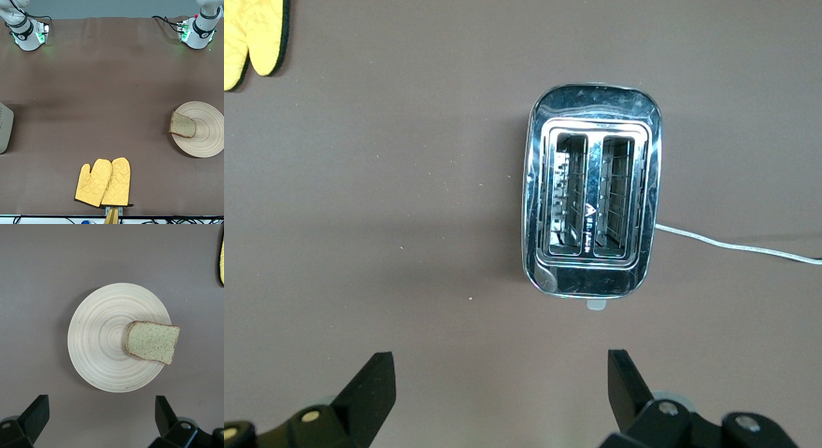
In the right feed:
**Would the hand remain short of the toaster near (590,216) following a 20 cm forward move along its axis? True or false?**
True

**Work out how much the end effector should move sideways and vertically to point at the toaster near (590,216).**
8.9 cm to the right; 4.0 cm up

